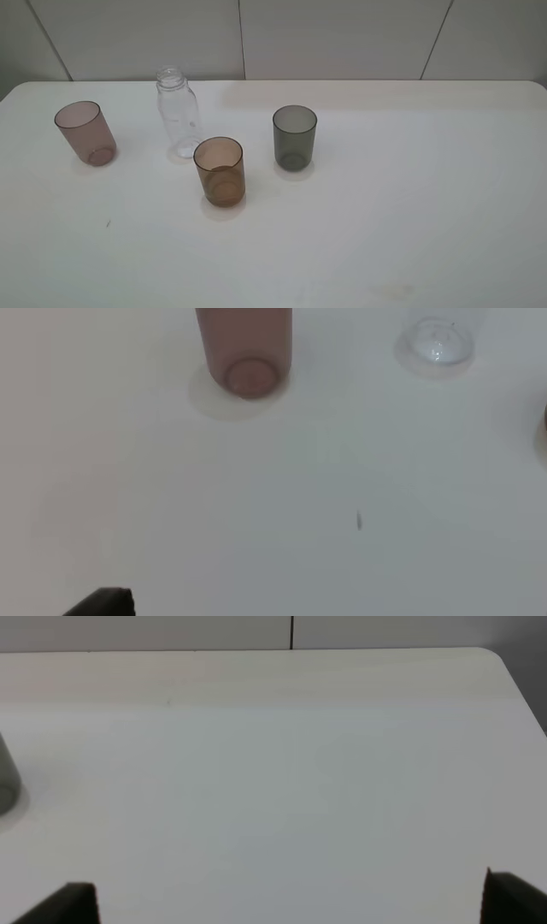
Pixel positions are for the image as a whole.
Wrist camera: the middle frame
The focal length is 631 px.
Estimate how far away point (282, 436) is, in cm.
44.2
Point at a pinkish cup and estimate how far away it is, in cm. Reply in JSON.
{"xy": [242, 319], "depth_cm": 40.2}
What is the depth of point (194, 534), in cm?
39.0
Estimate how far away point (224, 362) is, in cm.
43.8
